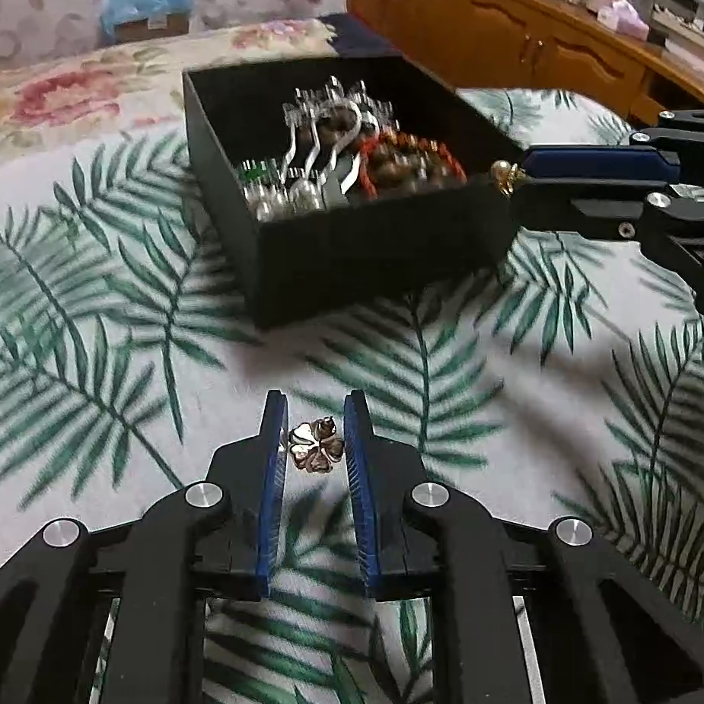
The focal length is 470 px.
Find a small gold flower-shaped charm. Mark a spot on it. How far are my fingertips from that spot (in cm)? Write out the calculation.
Where the fingertips would meet: at (315, 410), depth ≈ 13.1 cm
Small gold flower-shaped charm: at (316, 447), depth ≈ 12.3 cm
Forward = object depth - fingertip depth = 12.3 - 13.1 = -0.8 cm
Right of the fingertips ≈ 0.0 cm
Down from the fingertips ≈ 0.9 cm
Distance = √(forward² + right² + down²) = √((-0.8)² + 0.0² + 0.9²) = 1.2 cm
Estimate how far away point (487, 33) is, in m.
1.371
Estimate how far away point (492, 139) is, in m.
0.200
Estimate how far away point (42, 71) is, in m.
0.989
